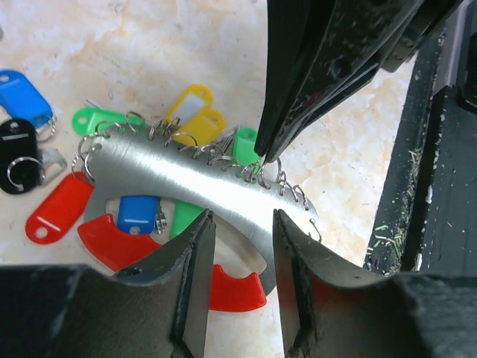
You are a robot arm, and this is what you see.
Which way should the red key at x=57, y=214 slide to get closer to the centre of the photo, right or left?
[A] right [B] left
A
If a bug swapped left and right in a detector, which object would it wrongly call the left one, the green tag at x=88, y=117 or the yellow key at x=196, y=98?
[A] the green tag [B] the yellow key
B
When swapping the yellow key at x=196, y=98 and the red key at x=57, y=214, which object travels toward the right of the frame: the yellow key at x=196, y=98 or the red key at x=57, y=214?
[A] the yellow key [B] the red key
B
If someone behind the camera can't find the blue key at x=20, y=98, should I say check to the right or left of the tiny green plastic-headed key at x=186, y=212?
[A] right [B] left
B
